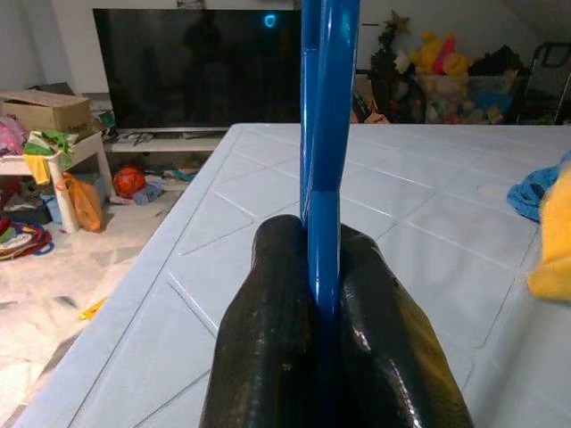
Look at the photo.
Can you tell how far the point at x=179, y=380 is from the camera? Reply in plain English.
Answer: That's 200 millimetres.
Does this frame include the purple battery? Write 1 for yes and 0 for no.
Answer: 0
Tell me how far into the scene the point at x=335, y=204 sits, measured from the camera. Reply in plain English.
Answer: About 72 millimetres from the camera.
